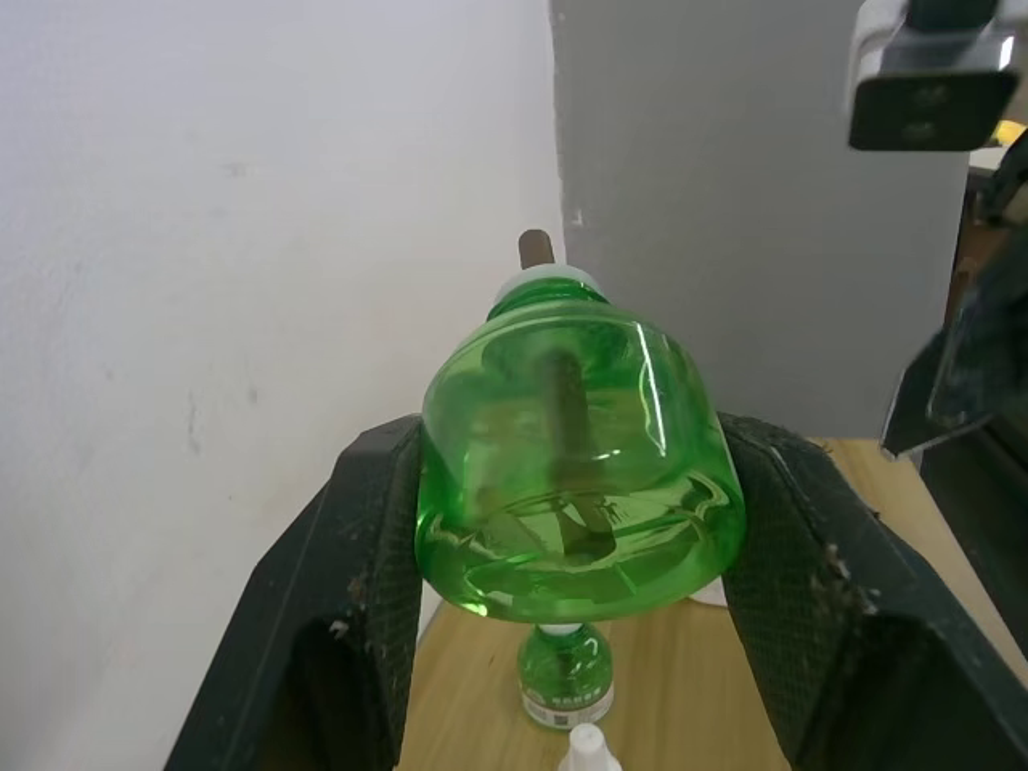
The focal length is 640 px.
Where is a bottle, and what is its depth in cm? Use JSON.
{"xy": [579, 468], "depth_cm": 7.5}
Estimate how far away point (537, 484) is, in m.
0.075
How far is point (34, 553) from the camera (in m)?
0.161
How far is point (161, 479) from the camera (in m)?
0.197
